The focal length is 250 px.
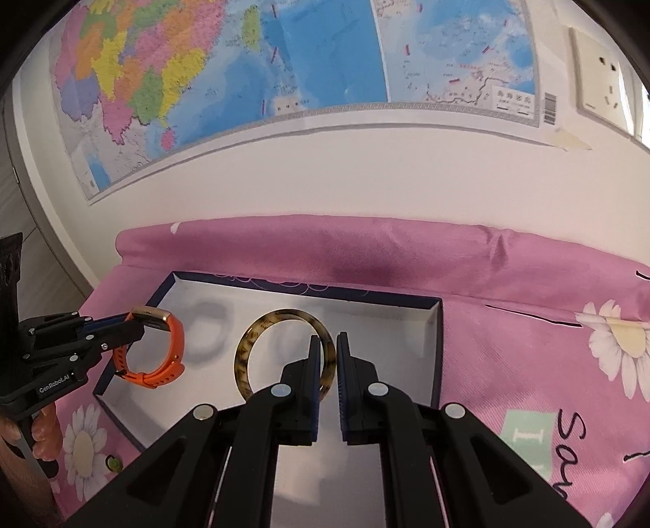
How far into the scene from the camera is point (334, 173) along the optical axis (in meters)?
0.227

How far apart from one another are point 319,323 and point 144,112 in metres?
0.364

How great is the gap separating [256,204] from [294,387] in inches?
9.99

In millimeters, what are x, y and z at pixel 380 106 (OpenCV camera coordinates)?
(45, -144, 166)

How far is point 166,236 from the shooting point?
35.1 centimetres

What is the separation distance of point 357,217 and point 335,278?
0.074 meters

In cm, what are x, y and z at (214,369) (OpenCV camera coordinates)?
(-9.9, 7.9, 19.6)

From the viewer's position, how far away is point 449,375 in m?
0.157

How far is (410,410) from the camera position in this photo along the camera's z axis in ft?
0.199

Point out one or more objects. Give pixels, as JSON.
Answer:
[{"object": "mottled brown bangle", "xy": [252, 356]}]

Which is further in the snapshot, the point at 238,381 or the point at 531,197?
the point at 531,197

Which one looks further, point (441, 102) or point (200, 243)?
point (200, 243)

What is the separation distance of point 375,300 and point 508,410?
13.6cm

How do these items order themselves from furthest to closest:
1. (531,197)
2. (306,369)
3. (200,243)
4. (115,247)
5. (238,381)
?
(115,247), (200,243), (531,197), (238,381), (306,369)

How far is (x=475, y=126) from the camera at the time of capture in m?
0.148

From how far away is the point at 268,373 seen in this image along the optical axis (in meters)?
0.186

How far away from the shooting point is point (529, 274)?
0.191m

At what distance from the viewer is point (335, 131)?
196 mm
